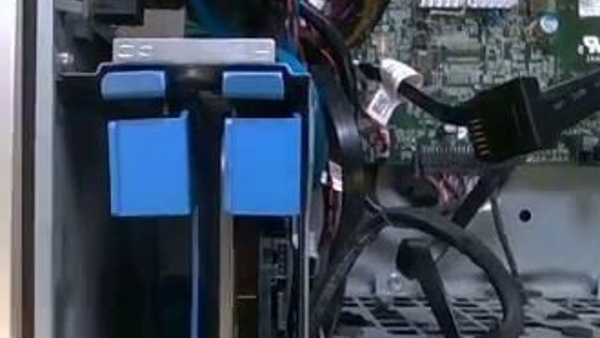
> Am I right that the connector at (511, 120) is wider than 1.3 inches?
no
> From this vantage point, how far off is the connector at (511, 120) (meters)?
0.130 meters
